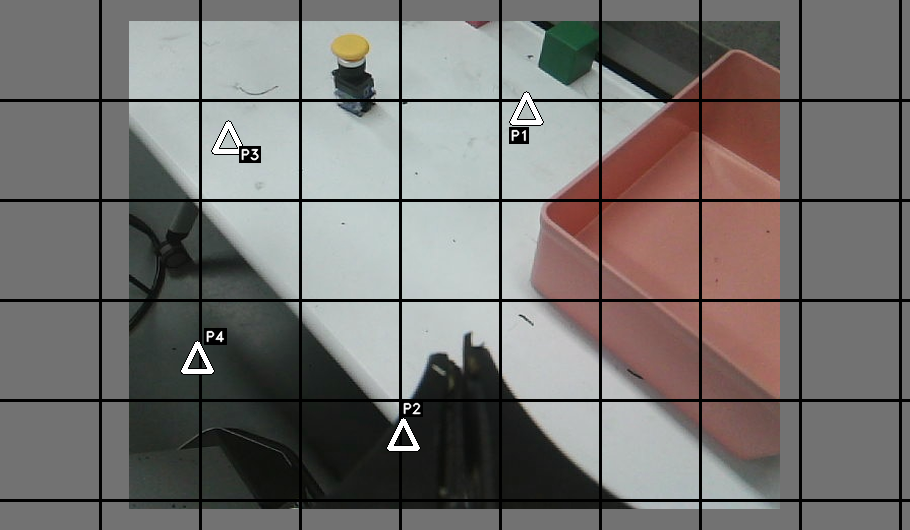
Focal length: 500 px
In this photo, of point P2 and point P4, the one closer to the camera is point P2.
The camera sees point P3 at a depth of 53cm.
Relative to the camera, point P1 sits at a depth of 59cm.
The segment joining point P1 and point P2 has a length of 56cm.
